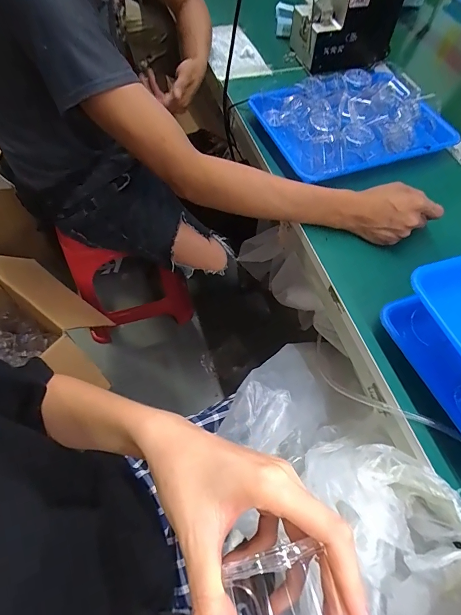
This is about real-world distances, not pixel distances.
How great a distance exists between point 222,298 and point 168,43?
0.93 m

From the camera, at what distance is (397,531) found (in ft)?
1.27

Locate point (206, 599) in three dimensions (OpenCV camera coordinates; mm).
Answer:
(-11, 135, 166)

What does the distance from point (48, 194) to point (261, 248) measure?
18.87 inches

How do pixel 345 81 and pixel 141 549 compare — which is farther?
pixel 345 81

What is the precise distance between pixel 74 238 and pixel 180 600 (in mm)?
740

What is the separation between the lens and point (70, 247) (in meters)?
0.90

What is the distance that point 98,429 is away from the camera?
0.911ft

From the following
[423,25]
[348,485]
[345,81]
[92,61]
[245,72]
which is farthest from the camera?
[423,25]

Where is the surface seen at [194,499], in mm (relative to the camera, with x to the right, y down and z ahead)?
(-19, 104, 196)

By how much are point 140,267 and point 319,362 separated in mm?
896

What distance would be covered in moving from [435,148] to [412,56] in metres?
1.21

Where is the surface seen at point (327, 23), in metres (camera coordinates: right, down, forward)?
(0.199, -0.583, 0.743)

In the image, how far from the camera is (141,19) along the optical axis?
1270 millimetres

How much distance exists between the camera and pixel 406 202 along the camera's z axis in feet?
1.61

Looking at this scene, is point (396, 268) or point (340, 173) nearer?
point (396, 268)

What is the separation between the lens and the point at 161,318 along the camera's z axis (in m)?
1.24

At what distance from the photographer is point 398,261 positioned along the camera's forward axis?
21.28 inches

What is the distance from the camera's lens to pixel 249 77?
2.541 ft

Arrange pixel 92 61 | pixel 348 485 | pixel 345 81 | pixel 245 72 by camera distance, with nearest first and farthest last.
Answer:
1. pixel 348 485
2. pixel 92 61
3. pixel 345 81
4. pixel 245 72

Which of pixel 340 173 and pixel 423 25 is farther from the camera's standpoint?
pixel 423 25

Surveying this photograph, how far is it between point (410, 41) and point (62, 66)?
1.52 meters

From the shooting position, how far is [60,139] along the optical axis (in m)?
0.61
